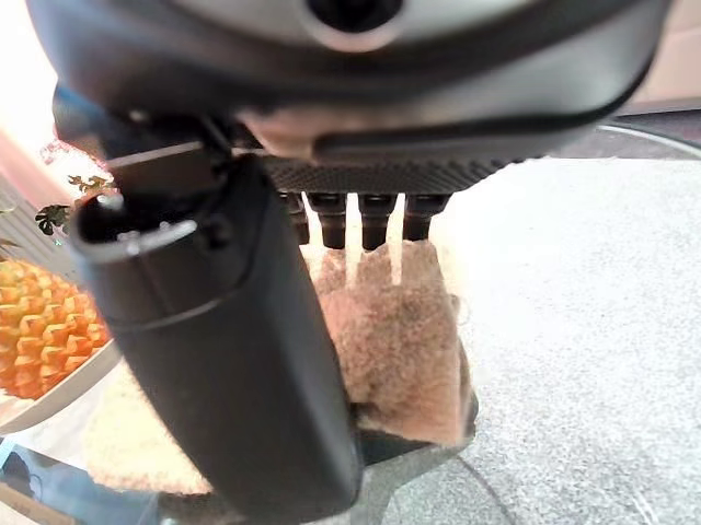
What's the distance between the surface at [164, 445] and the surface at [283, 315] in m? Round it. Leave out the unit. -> 0.11
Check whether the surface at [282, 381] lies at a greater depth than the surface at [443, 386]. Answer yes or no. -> No.
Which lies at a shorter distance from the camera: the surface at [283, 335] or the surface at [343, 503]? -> surface at [283, 335]
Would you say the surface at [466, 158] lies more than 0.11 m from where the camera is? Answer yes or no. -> No.
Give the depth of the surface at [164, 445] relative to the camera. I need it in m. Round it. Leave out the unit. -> 0.13
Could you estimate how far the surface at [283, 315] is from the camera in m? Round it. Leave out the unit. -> 0.06
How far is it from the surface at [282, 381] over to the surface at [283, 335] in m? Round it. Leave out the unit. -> 0.01
